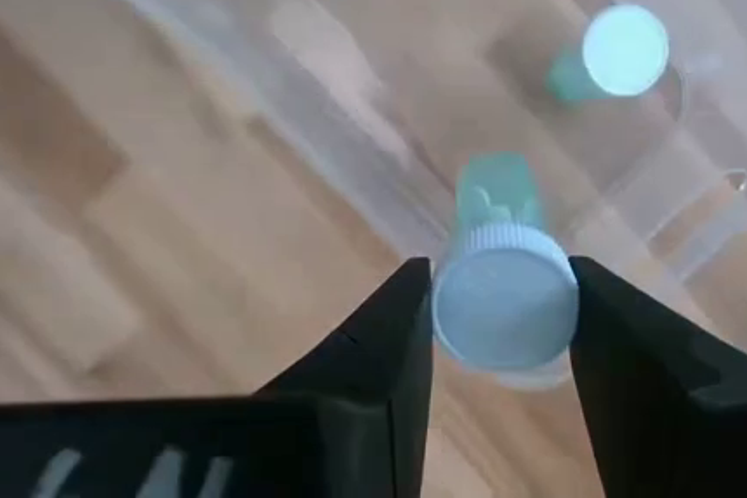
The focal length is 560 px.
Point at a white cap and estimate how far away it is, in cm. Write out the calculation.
Location: (504, 281)
Opposite edges: (493, 372), (518, 224)
Size in pixels = sqrt((518 - 493)^2 + (372 - 224)^2) = 150 px
Physical size: about 2.5 cm
Distance = focal length * physical size / size in pixels = 560 * 2.5 / 150 = 9.3 cm
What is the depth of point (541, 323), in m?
0.092
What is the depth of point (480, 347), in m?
0.093
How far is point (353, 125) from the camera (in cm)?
23.7
